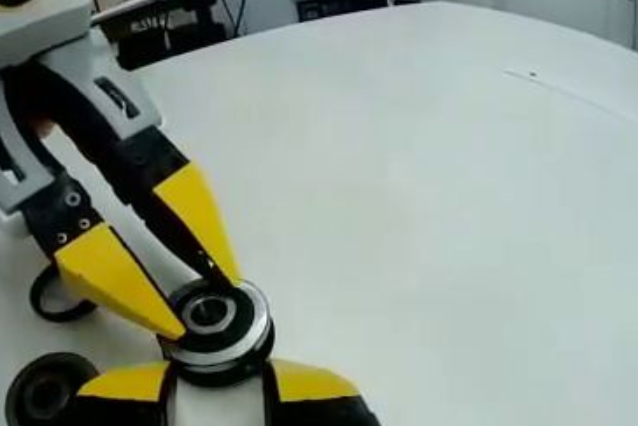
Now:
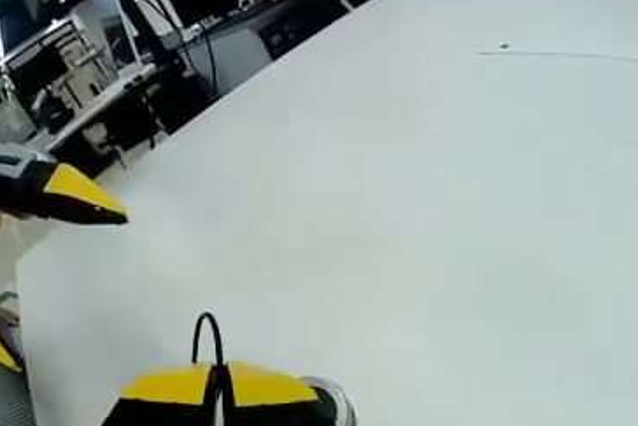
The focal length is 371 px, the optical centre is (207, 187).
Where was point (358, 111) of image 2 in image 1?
[375, 80]
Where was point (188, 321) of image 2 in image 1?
hidden
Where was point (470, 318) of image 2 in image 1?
[446, 284]
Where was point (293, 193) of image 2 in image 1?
[288, 126]
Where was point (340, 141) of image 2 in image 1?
[350, 97]
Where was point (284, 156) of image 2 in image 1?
[289, 95]
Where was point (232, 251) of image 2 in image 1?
[209, 158]
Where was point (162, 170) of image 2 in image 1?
[162, 81]
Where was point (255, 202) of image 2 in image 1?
[246, 124]
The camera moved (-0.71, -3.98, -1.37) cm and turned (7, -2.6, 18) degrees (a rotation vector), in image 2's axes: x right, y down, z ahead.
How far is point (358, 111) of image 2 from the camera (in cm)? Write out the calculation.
Match in image 1: (375, 80)
Lens distortion: too large to triangulate
Depth ≈ 37.5 cm
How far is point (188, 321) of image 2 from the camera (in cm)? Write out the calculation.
Match in image 1: hidden, so can't triangulate
Depth ≈ 24.3 cm
